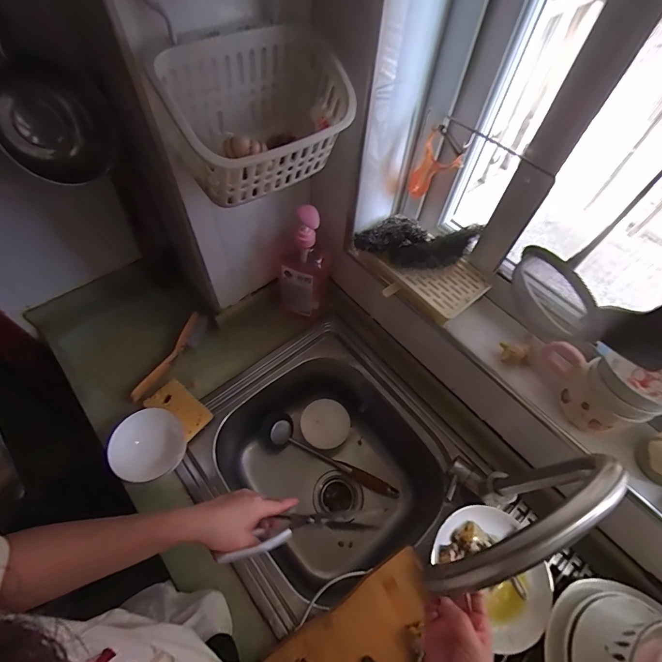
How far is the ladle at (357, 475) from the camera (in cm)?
81.6
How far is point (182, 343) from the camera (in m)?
0.681
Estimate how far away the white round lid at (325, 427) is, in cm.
83.2
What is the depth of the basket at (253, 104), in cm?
43.7
